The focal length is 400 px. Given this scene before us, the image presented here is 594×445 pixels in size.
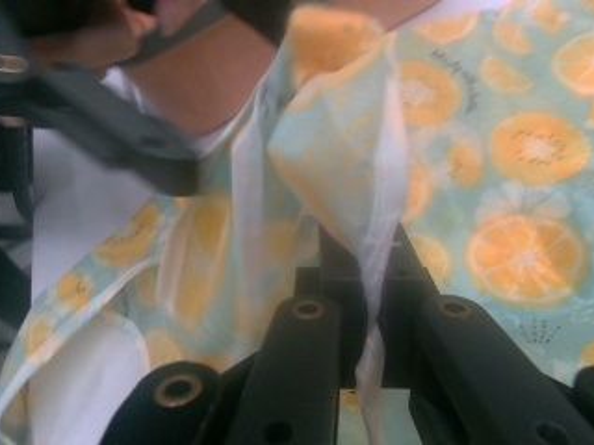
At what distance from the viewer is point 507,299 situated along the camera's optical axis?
0.568 feet

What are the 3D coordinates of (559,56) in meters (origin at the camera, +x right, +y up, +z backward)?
(0.150, 0.095, -0.221)

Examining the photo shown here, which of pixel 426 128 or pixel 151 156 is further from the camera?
pixel 426 128

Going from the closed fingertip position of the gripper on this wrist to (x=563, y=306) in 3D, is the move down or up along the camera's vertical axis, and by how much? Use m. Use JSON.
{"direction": "down", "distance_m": 0.027}

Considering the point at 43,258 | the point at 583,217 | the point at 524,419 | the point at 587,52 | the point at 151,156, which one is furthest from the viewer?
the point at 43,258

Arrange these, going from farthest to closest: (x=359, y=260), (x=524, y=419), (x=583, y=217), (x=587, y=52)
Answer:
(x=587, y=52) > (x=583, y=217) > (x=359, y=260) > (x=524, y=419)

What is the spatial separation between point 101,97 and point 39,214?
0.843 ft

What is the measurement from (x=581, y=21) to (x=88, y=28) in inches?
10.17

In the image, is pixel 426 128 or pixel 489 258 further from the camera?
pixel 426 128

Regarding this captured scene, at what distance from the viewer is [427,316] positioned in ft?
0.225

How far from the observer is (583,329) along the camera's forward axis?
0.155 meters

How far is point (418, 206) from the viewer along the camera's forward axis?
20.8 centimetres

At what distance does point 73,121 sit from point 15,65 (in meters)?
0.021

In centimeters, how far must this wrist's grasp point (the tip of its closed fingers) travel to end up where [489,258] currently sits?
10.5

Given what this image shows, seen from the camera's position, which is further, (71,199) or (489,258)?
(71,199)

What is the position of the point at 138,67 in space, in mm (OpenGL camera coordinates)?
(-97, 95, -253)

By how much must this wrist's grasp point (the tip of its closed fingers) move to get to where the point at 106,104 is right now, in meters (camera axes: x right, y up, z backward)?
(-0.072, 0.044, -0.011)

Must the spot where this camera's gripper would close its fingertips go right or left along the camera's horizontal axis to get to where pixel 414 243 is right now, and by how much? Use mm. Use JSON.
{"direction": "right", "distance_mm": 44}

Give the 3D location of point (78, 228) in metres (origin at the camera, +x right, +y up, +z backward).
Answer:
(-0.162, -0.005, -0.308)

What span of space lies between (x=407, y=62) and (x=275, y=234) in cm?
19.6

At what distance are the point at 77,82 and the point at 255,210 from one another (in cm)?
6.8

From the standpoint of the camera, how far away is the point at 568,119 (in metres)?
0.201

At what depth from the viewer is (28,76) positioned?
0.119m

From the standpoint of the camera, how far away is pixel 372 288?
80mm

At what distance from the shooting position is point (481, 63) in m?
0.234

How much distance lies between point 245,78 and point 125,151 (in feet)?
0.605

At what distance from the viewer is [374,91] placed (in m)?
0.084
